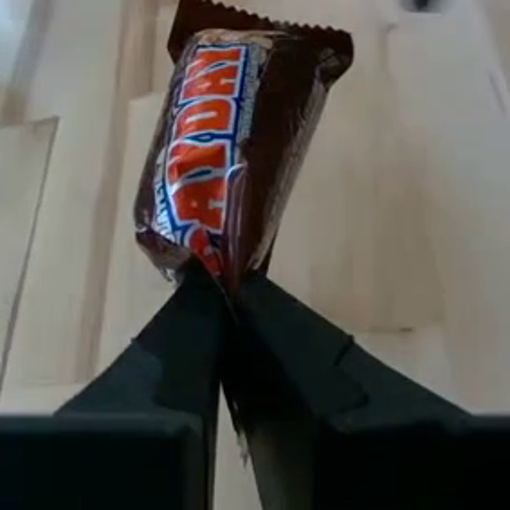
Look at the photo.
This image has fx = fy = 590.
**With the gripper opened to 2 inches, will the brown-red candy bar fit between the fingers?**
Yes

